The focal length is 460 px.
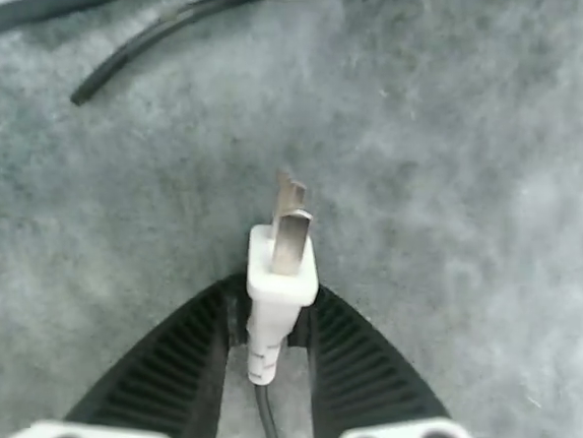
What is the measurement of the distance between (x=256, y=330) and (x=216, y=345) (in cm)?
1.1

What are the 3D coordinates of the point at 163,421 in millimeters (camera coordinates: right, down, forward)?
(-22, 35, 81)

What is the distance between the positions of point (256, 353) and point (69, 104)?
0.07 metres

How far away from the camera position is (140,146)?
0.11 m

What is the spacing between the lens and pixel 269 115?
0.351ft

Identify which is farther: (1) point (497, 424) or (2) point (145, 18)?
(1) point (497, 424)

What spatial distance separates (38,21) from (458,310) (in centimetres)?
12.4

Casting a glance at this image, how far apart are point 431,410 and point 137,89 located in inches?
3.55

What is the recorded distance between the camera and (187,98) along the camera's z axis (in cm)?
10.5

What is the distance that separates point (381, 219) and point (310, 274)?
0.085 ft

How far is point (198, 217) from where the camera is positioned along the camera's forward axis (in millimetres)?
115

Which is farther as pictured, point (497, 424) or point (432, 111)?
point (497, 424)

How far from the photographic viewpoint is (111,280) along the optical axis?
12.0 centimetres

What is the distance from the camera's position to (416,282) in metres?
0.12

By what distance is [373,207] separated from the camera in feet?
0.38

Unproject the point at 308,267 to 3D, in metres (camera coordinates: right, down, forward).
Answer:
(0.004, 0.011, 0.105)

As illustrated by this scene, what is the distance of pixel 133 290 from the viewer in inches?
4.78

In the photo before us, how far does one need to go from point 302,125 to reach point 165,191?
0.04m

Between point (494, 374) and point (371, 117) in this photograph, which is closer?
point (371, 117)

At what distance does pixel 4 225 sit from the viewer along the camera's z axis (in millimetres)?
114

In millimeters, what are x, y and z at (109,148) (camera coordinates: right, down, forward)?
(-43, -16, 109)
